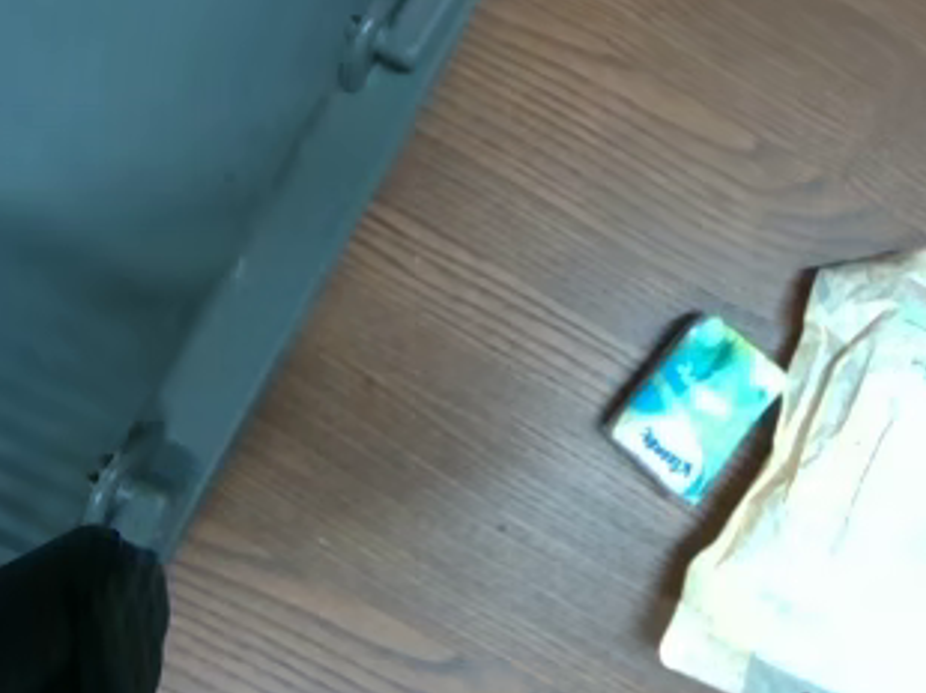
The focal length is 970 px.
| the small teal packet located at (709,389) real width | 2.0 inches |
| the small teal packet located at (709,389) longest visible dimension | 2.9 inches |
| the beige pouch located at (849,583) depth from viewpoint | 17.2 inches |
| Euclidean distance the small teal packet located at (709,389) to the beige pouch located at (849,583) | 4.2 inches |
